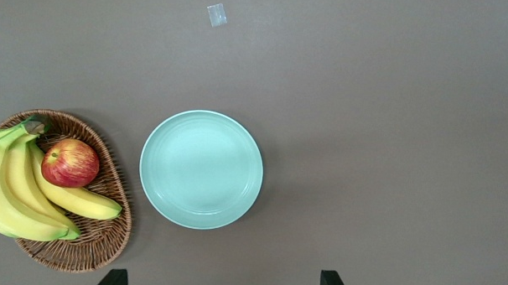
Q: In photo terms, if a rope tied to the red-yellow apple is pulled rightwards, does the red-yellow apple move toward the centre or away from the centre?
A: toward the centre
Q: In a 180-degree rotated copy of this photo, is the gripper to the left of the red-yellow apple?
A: yes
